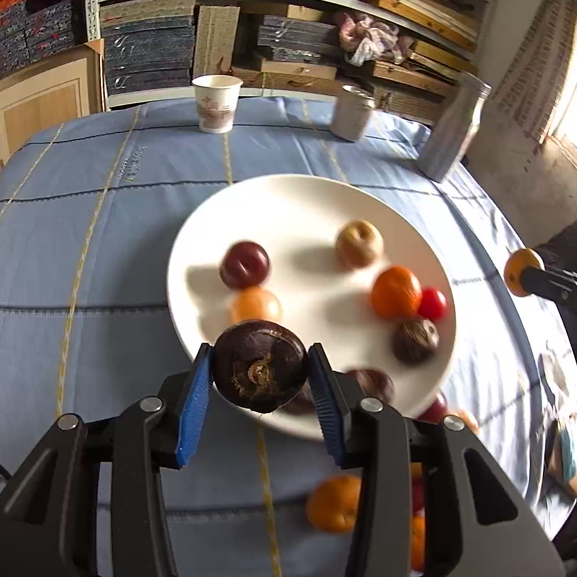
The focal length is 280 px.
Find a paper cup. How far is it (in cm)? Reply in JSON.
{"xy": [216, 93], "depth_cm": 33.1}
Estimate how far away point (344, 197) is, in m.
0.295
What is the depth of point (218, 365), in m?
0.108
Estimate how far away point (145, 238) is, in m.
0.264
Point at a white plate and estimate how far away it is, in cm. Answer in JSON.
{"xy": [296, 215], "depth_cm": 28.9}
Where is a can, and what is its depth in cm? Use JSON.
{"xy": [355, 103], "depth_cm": 37.2}
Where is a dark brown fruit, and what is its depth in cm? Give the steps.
Location: (260, 361)
Endpoints: (259, 320), (259, 412)
Span in pixels = 412 − 320 = 92 px
Actual span ≈ 3.8 cm
Depth = focal length × actual span / span in pixels = 280 × 3.8 / 92 = 11.6 cm
